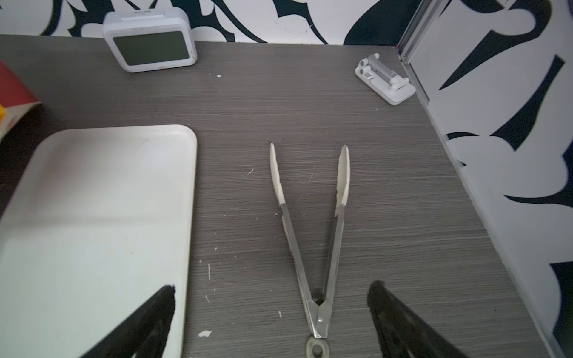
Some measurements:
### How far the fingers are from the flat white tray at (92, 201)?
roughly 29.2 cm

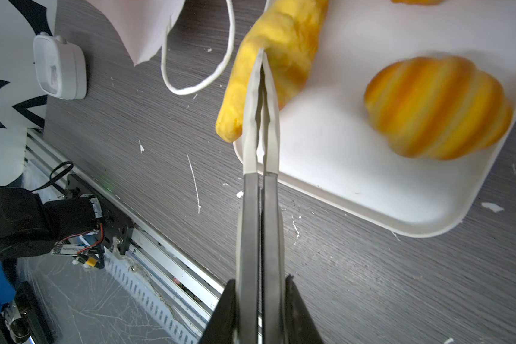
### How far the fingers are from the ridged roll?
roughly 15.1 cm

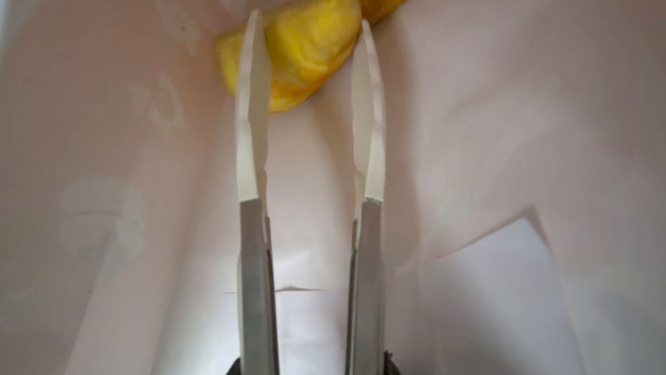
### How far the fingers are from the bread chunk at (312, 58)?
roughly 12.1 cm

